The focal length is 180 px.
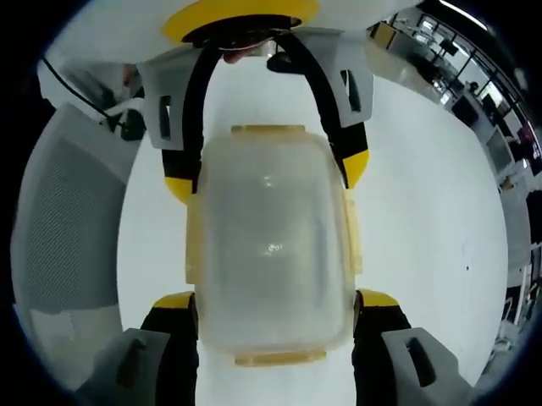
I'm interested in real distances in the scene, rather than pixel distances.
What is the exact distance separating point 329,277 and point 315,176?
101mm

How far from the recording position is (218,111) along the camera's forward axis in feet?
0.77

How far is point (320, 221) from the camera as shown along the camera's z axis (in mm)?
169

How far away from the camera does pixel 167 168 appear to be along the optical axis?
0.358 feet

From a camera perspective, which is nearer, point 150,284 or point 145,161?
point 150,284

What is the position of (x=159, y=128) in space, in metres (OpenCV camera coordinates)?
(-0.070, -0.050, 0.087)

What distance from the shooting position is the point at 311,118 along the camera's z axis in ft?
0.79

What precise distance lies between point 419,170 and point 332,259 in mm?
238

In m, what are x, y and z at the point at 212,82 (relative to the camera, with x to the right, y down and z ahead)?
(-0.114, -0.234, 0.260)

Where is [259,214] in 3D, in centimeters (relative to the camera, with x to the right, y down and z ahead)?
(-1.3, 0.6, 17.0)

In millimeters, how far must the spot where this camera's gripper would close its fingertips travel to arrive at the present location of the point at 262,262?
37

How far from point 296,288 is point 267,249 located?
1.79 inches

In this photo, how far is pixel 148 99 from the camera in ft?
0.23

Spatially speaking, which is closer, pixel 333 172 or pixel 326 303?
pixel 326 303

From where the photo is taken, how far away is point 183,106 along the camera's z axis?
0.260 feet

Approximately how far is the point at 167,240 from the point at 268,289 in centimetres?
12.3

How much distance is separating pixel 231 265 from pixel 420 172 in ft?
1.05

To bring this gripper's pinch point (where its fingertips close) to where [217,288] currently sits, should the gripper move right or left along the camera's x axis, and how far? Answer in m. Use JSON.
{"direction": "left", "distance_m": 0.062}

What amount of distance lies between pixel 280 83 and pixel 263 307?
336 mm

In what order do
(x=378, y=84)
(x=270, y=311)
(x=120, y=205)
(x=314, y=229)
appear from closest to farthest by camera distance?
(x=270, y=311) < (x=314, y=229) < (x=120, y=205) < (x=378, y=84)

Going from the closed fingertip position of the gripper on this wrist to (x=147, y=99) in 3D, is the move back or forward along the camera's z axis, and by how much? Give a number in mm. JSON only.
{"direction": "back", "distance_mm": 57}

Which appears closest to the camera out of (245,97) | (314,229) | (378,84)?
(314,229)

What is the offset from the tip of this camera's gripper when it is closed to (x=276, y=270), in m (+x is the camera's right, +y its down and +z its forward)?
(-0.009, 0.001, 0.029)

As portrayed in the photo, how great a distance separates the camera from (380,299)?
3.19 inches

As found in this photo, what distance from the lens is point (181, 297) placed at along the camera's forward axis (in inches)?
3.39

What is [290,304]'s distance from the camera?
0.483 ft

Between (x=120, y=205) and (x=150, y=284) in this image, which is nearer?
(x=150, y=284)
